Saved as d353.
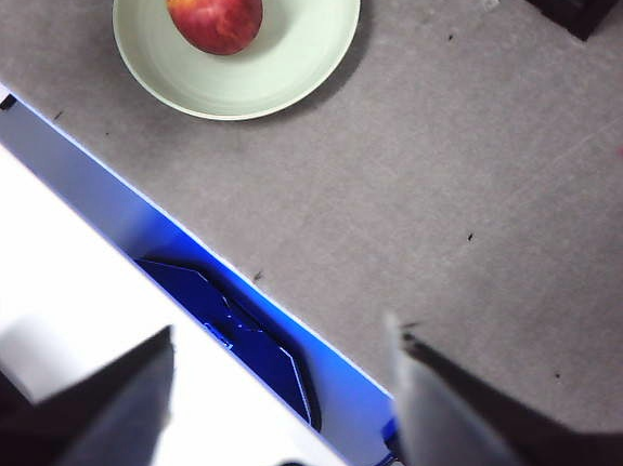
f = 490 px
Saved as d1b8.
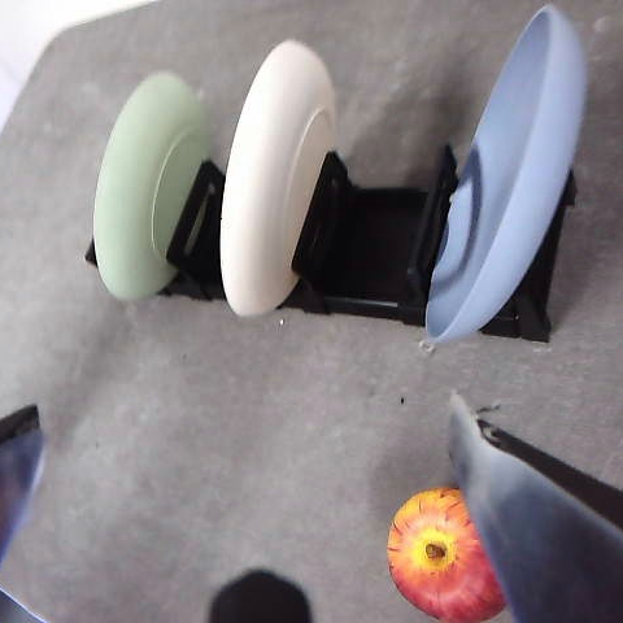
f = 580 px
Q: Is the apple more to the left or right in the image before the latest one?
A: left
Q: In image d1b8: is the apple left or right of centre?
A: right
